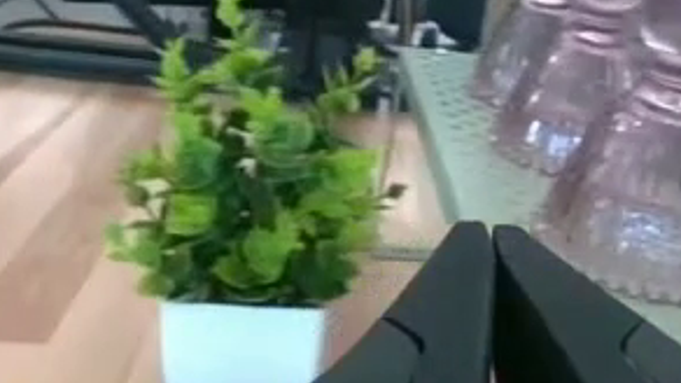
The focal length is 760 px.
Input: what is distance of the point at (586,304) to the camera
Measure in centimetres.
Output: It's 7.7 centimeters away.
Input: Work out how far the point at (479,321) is from the camera's viewpoint. Measure in centimetres.
Output: About 7.4 centimeters from the camera.
Input: Which of the two, the point at (609,332) or the point at (304,255), is further from the camera?
Output: That would be the point at (304,255).
Input: Tell me: the point at (353,152) or the point at (656,96), which is nearer the camera?
Output: The point at (656,96), I think.
Input: From the camera, how far is the point at (642,262) in centimetres?
Output: Looks like 20.4 centimeters.
Input: Using depth, how far is the point at (479,321) from the point at (609,332) in centimetres?
Output: They're about 1.2 centimeters apart.
